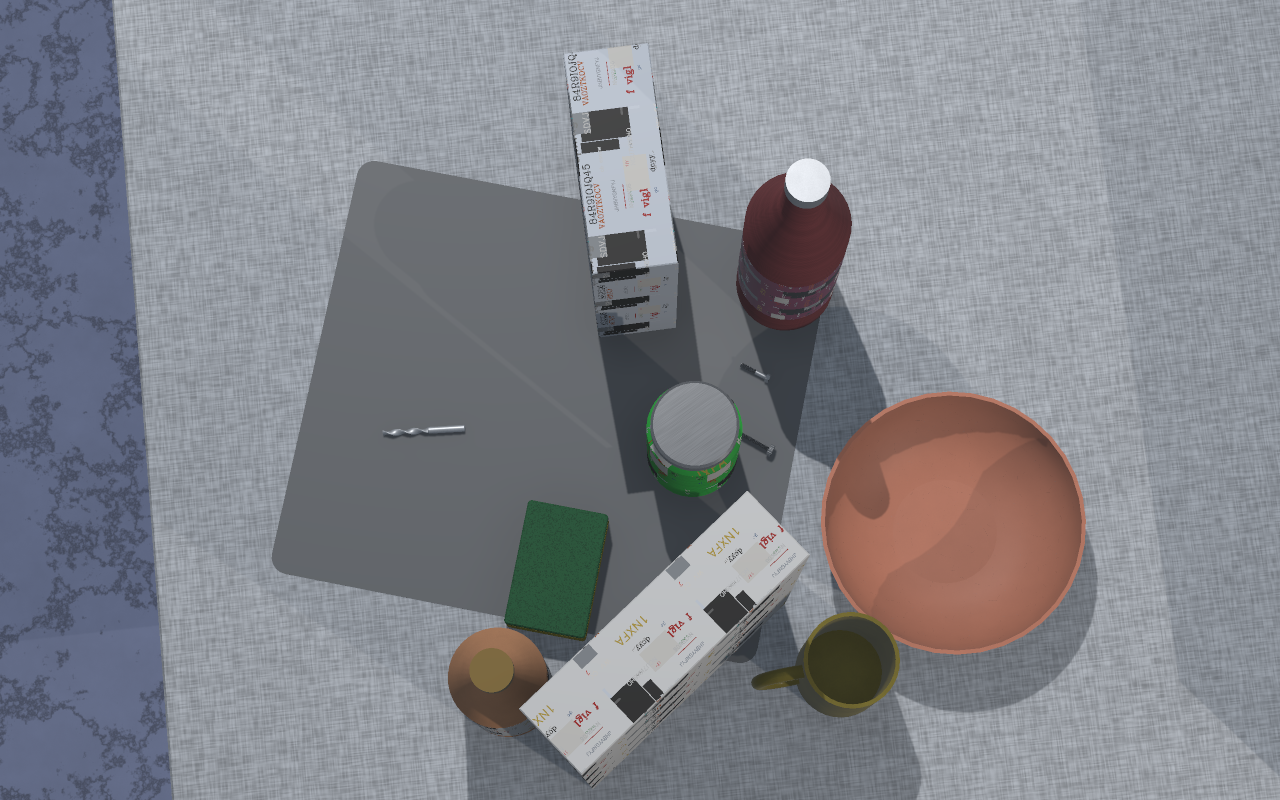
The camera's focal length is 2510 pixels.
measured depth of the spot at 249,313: 1.96 m
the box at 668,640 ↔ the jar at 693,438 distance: 0.24 m
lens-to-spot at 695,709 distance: 1.90 m
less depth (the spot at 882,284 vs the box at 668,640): the box at 668,640
